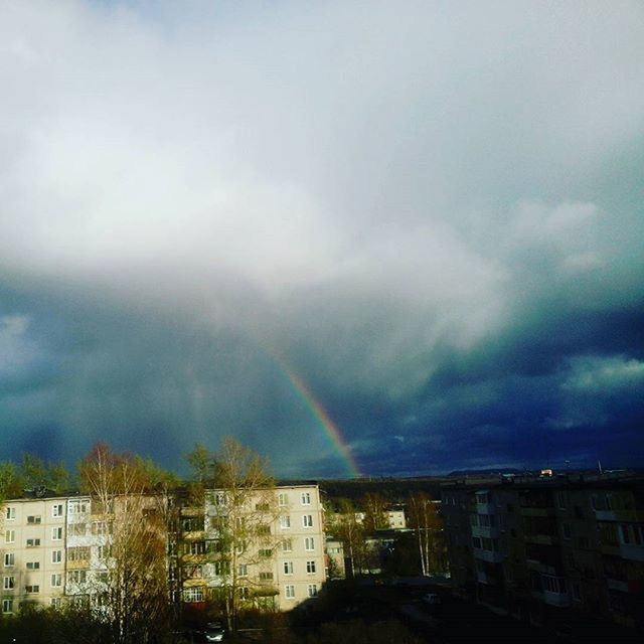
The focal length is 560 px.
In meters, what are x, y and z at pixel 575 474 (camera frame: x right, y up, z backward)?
(30.29, -18.24, -67.19)

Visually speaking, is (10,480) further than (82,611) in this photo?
Yes

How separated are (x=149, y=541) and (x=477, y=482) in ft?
154

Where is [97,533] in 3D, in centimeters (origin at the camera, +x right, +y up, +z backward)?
(-2000, -1884, -4994)

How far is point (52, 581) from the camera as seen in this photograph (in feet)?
198

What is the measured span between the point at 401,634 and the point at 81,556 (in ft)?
120

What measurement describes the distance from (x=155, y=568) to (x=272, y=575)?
70.8 ft

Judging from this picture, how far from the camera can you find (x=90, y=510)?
52.9m

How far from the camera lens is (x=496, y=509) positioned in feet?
199

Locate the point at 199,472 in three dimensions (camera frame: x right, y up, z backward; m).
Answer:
(-11.48, -14.13, -52.72)

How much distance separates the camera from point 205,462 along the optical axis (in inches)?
2073

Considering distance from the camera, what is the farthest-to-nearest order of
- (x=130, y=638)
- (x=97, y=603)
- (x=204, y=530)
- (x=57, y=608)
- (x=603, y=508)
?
(x=204, y=530)
(x=603, y=508)
(x=57, y=608)
(x=97, y=603)
(x=130, y=638)

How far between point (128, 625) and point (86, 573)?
34926 millimetres

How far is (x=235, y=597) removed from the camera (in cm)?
4884

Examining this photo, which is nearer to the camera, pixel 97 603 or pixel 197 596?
pixel 97 603

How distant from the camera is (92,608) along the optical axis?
25125 millimetres

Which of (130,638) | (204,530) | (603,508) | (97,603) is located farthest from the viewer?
(204,530)

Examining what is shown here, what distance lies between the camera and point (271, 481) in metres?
53.7

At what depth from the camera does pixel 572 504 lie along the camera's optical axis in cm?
4950

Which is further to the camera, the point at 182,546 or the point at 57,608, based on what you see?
the point at 182,546

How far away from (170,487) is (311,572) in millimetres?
17409

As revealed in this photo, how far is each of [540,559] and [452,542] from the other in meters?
20.2

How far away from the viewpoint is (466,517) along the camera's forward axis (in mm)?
68625
